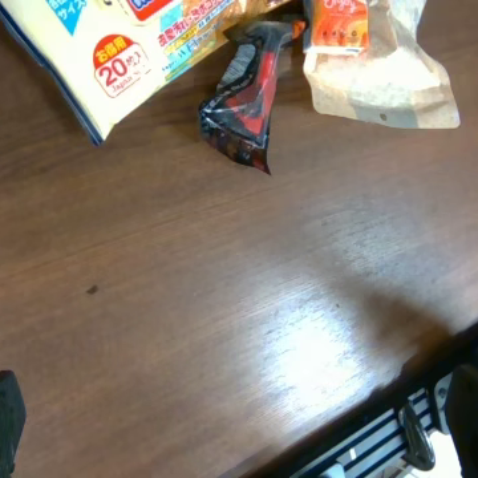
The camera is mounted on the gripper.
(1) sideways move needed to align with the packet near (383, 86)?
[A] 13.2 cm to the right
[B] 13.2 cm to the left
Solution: A
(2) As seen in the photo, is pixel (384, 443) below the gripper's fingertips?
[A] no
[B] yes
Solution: B
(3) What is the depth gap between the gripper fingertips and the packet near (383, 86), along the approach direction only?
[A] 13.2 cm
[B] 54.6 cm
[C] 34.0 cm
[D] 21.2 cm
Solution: C
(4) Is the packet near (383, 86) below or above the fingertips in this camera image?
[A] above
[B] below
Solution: A
